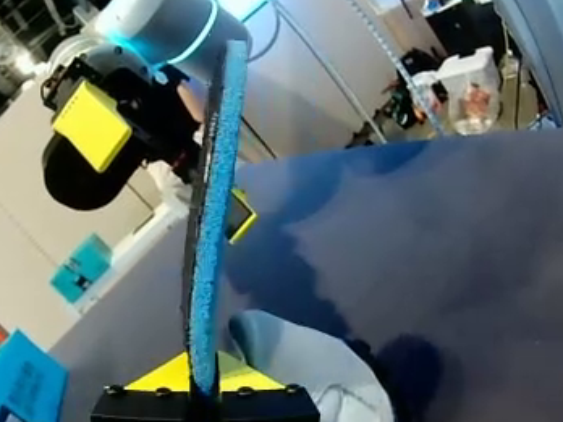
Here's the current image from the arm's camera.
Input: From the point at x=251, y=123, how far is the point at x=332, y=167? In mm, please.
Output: ~1770 millimeters
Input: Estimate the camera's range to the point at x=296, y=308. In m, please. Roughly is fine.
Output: ~0.31 meters
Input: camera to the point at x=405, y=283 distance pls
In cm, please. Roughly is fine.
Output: ~25 centimeters
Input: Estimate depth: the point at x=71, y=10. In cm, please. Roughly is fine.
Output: ~412 centimeters
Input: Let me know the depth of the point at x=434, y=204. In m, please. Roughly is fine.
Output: ~0.30 meters
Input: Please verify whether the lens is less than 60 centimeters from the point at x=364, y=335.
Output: Yes
